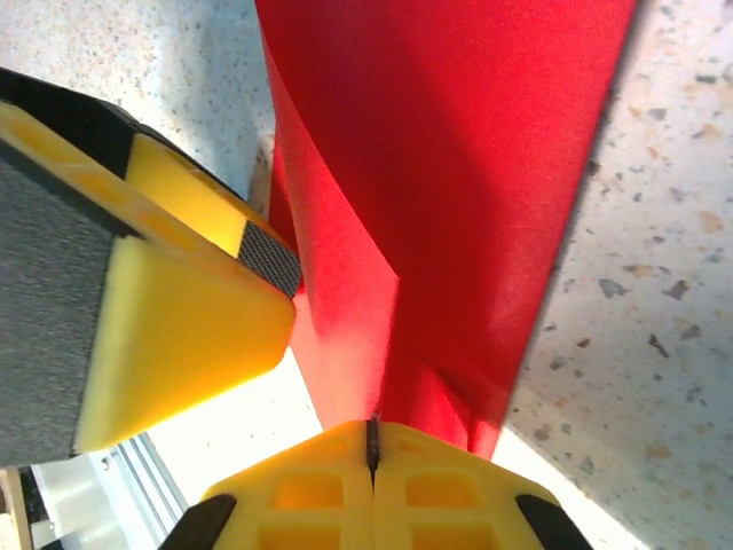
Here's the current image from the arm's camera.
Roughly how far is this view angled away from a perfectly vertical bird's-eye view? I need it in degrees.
about 46 degrees

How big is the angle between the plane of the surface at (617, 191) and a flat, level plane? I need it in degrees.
about 0 degrees

